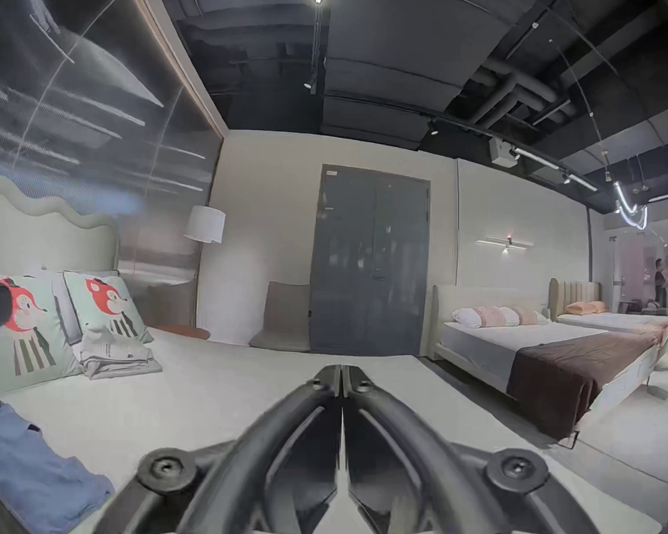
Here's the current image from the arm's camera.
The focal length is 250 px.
How far from the camera would you say the spot at pixel (479, 244) is?

About 3.06 m

How much extra distance from the camera does the spot at pixel (437, 304) have compared with the spot at pixel (165, 132)?

About 1.18 m

Depth of the spot at pixel (295, 59) from the viewer?

About 2.56 m

What distance is the spot at pixel (361, 287) from the camera at?

About 2.95 m

Would you say the spot at pixel (397, 334) sits under 2 m away from the camera? Return a boolean.

False

